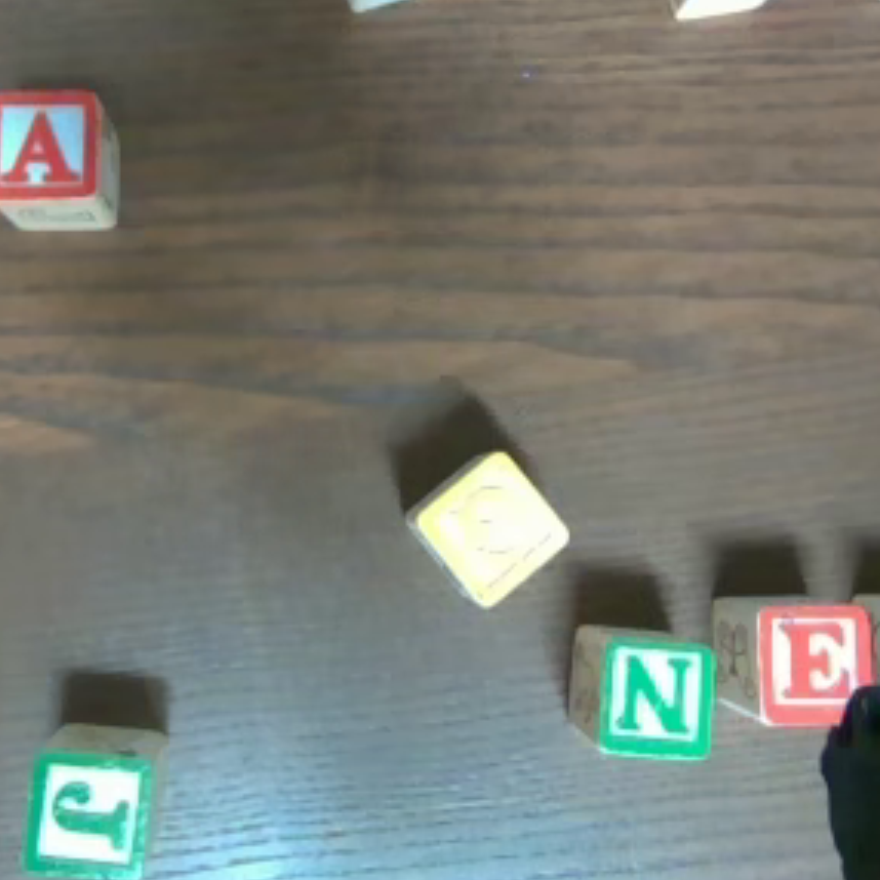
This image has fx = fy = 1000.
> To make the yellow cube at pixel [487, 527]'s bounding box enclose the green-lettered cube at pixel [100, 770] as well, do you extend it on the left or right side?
left
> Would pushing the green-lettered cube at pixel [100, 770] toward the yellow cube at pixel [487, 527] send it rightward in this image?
yes
